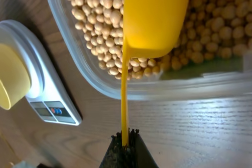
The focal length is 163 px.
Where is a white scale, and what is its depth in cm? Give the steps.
Position in the image: (45, 95)
Opposite edges: (1, 21), (67, 124)
Size in the image = √((67 − 1)² + (124 − 21)²) = 122 px
Real size ≈ 21.6 cm
Distance = focal length × real size ÷ size in the image = 163 × 21.6 ÷ 122 = 28.9 cm
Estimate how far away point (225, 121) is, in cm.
16.4
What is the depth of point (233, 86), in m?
0.08
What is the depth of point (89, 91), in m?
0.27
